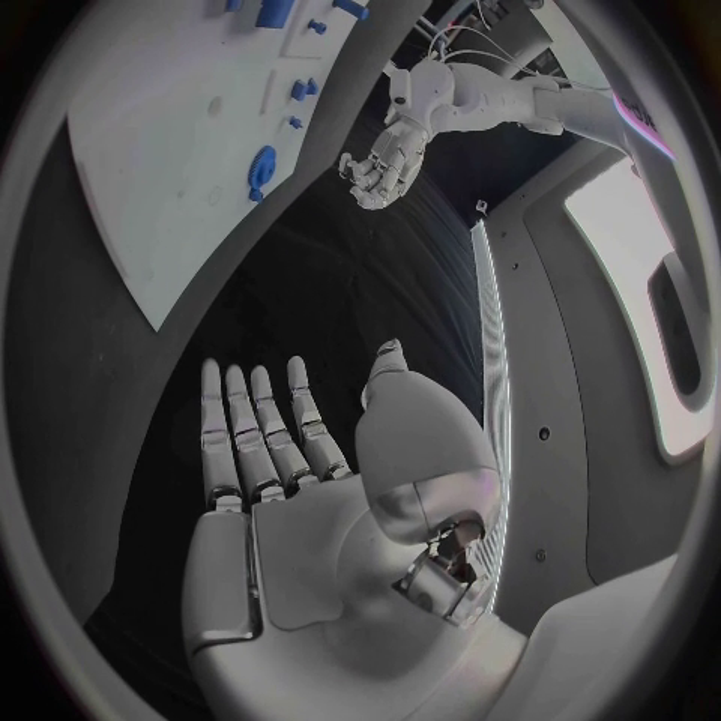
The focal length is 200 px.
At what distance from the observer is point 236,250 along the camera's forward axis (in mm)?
340

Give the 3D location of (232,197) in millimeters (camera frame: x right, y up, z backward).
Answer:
(-169, 179, -213)

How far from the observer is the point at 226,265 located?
32.9 cm

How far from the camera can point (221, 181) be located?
17.0cm

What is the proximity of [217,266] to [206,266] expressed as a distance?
3.8 cm

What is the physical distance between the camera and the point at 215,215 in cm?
20.0

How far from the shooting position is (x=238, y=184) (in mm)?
208

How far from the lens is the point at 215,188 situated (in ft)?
0.55

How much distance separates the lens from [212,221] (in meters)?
0.20

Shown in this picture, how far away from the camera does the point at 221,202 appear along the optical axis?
0.645 ft

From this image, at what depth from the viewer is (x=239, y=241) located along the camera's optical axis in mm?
336

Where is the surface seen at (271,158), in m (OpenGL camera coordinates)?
(-0.126, 0.242, -0.230)

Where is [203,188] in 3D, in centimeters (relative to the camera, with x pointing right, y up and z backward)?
(-15.9, 14.4, -14.7)
